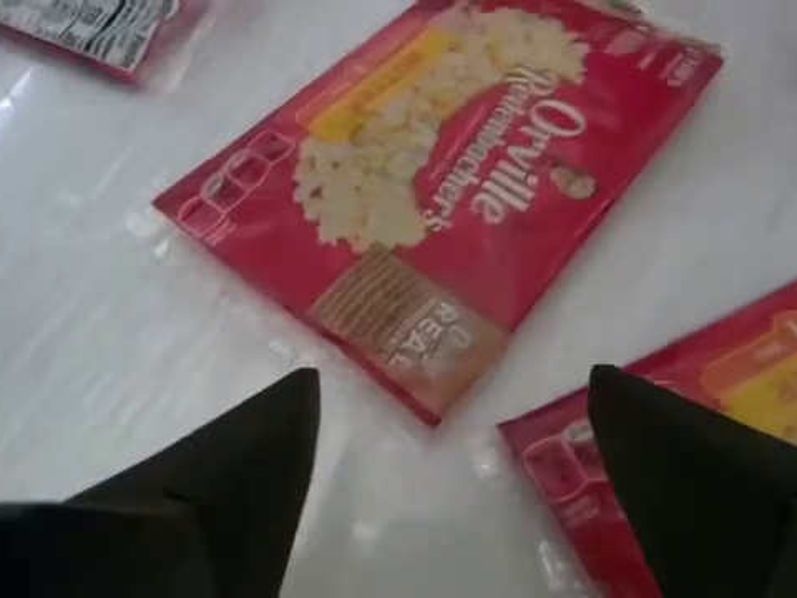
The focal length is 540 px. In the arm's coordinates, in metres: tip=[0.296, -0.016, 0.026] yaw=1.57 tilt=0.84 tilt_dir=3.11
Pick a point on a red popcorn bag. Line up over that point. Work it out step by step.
Red popcorn bag: at (399, 206)
Where the gripper would land: (442, 438)
Gap right in the image ≈ -0.012 m
Gap up in the image ≈ 0.062 m
Image right, in the arm's axes = (cos(yaw), sin(yaw)) = (cos(1.57), sin(1.57)) = (0.001, 1.000)
Image up, in the arm's axes = (-sin(yaw), cos(yaw)) = (-1.000, 0.001)
Move = gap right × image right + gap up × image up = -0.012 × (0.001, 1.000) + 0.062 × (-1.000, 0.001) = (-0.062, -0.012) m
New position = tip + move = (0.296, -0.016) + (-0.062, -0.012) = (0.234, -0.028) m
Distance to move = √((-0.062)² + (-0.012)²) = 0.063 m
Lined up already (within 0.02 m)? 0.063 ≥ 0.02, so no
